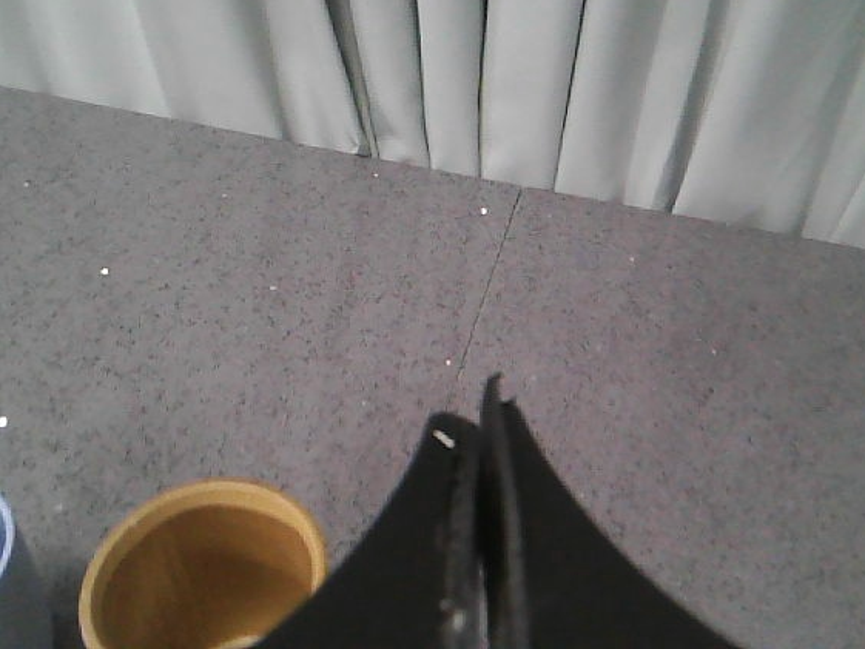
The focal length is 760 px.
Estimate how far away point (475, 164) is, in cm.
70.4
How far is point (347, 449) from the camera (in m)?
0.466
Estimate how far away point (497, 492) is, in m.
0.089
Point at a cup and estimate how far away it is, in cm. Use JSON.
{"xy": [215, 560], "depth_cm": 31.0}
